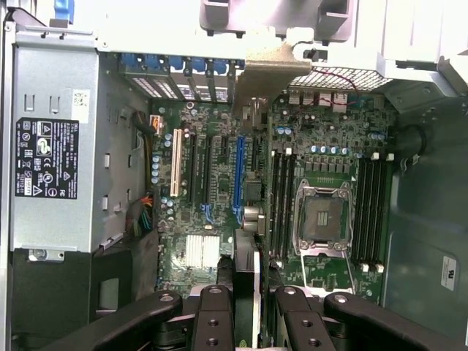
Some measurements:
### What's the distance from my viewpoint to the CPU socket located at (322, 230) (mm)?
384 mm.

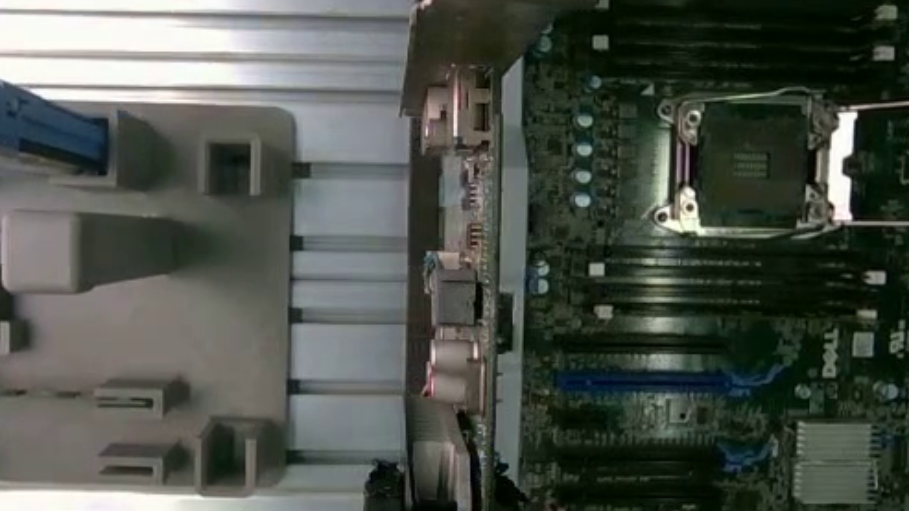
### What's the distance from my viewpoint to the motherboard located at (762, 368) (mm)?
388 mm.

